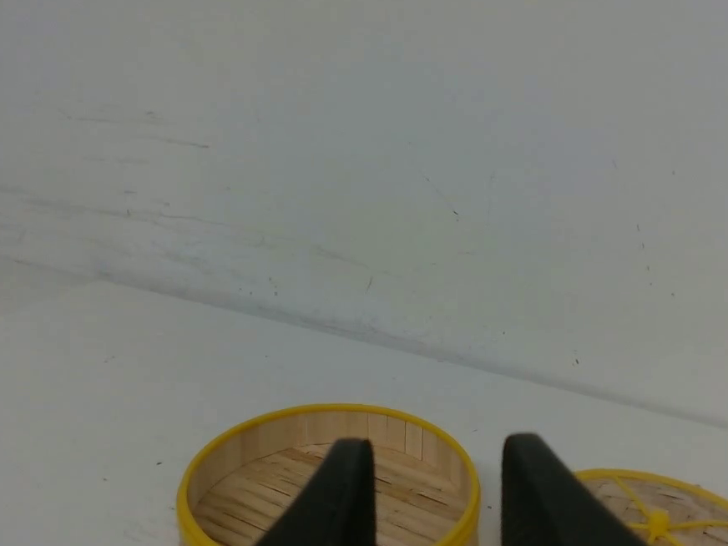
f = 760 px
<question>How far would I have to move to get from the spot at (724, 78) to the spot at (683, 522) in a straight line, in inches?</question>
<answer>14.9 in</answer>
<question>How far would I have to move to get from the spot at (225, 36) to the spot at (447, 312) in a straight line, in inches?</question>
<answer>16.3 in</answer>
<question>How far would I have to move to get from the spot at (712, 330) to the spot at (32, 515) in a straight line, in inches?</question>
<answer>24.9 in</answer>
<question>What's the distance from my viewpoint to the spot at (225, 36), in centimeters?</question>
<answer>90.8 cm</answer>
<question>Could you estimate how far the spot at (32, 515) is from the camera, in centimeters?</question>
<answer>62.8 cm</answer>
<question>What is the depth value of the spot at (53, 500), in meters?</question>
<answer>0.645 m</answer>
